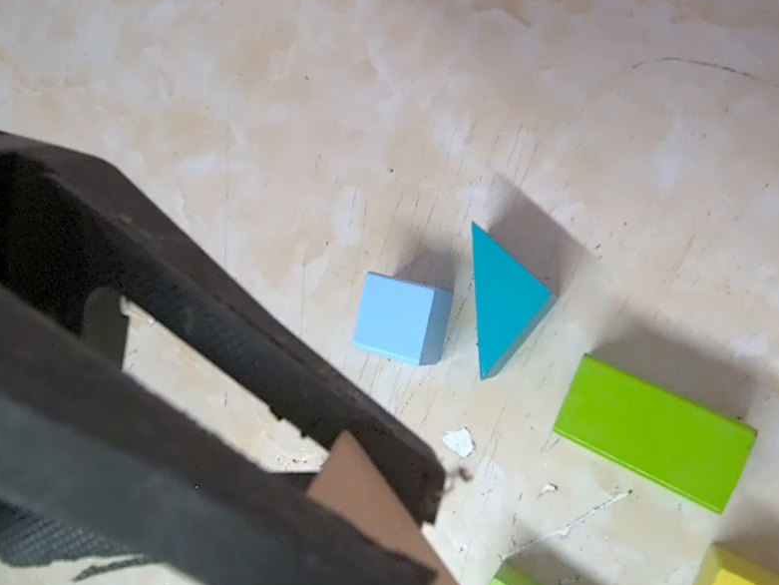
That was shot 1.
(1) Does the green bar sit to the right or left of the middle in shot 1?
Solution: right
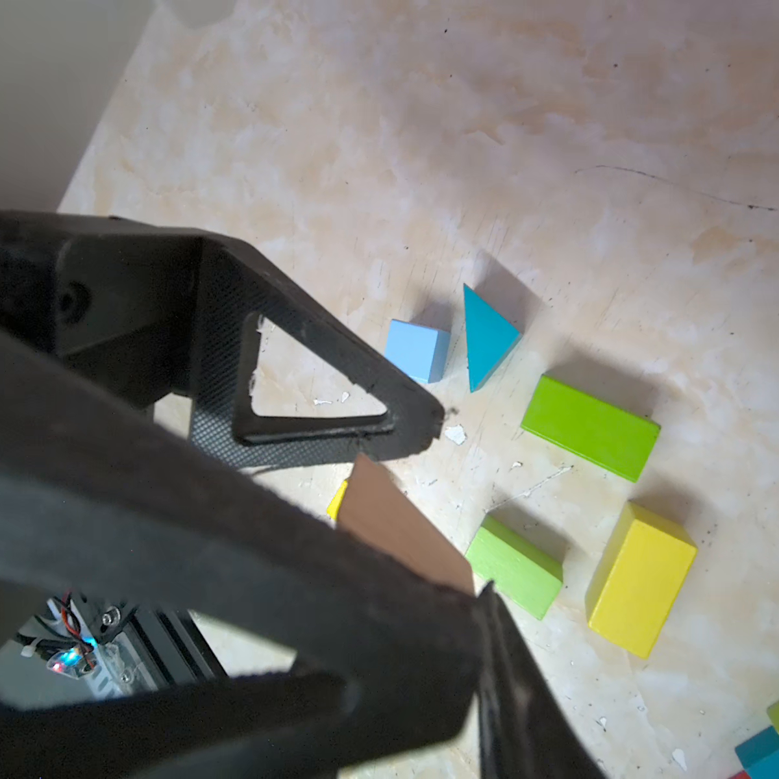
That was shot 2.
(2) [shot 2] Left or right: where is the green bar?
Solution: right
